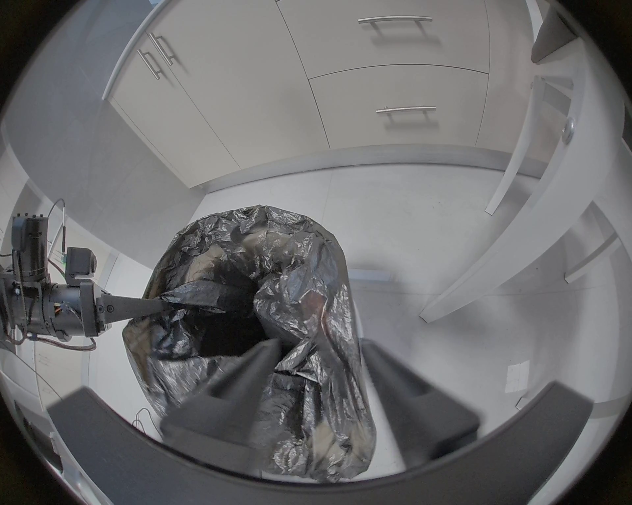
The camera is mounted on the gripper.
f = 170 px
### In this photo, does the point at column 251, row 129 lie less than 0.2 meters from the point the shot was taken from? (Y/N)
N

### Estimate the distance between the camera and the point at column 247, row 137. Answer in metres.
0.486 meters

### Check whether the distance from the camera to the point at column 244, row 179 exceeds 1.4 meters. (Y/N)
N

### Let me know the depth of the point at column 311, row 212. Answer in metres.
0.539 meters

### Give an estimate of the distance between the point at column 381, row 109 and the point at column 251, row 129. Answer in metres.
0.395 meters

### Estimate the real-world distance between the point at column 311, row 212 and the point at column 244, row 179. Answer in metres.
0.454 meters

